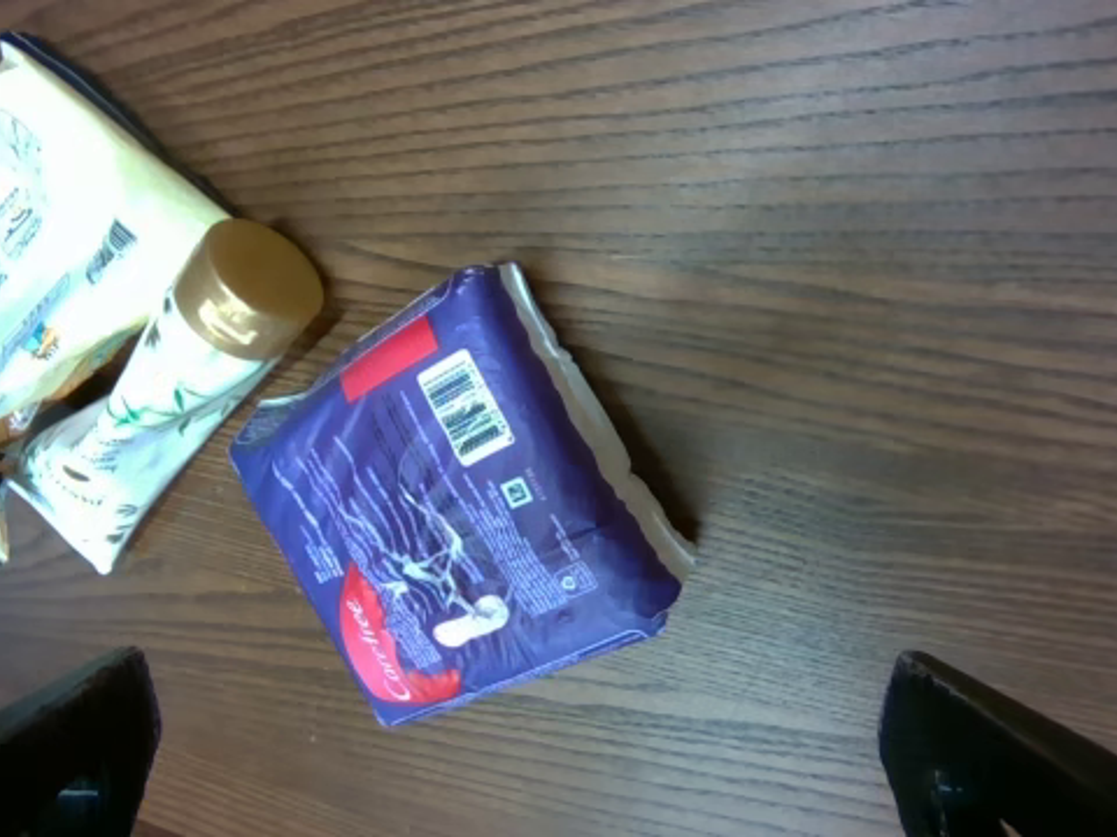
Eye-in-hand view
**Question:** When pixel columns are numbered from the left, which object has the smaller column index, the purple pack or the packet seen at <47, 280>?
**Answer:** the packet

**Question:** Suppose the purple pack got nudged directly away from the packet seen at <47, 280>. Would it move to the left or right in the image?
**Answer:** right

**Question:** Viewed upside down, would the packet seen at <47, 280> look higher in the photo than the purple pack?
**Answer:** no

